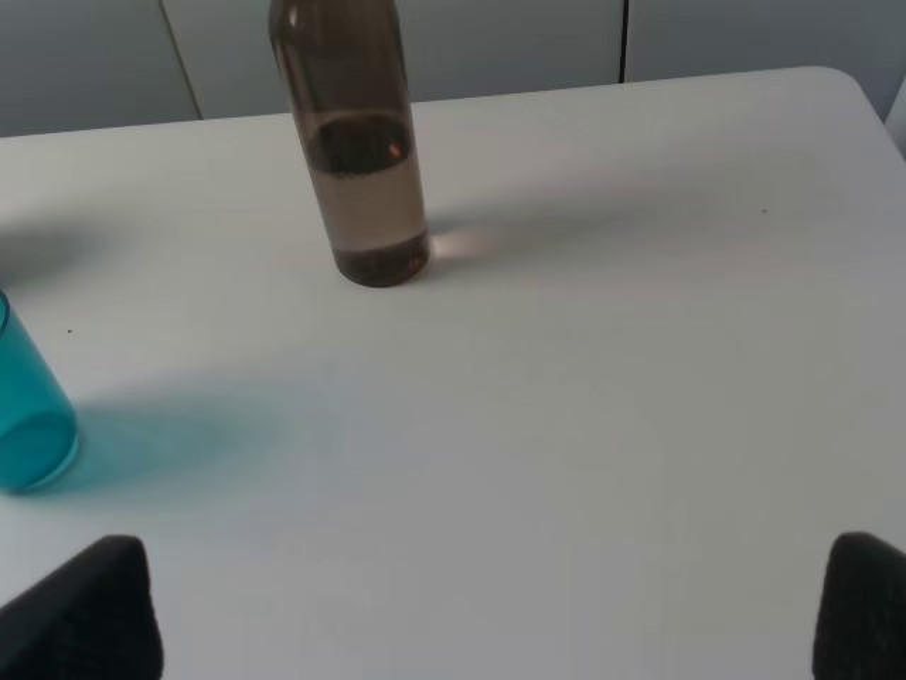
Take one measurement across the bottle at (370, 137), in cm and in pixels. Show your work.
Real size ≈ 5.7 cm
Edges: (304, 147), (412, 132)
Apparent size = sqrt((412 - 304)^2 + (147 - 132)^2) = 109 px
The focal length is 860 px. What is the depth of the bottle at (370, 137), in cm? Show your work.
Distance = focal length * real size / apparent size = 860 * 5.7 / 109 = 45.0 cm
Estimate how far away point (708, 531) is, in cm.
40.9
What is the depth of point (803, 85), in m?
0.65
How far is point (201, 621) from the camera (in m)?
0.40
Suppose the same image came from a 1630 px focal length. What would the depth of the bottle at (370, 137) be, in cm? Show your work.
Distance = focal length * real size / apparent size = 1630 * 5.7 / 109 = 85.2 cm
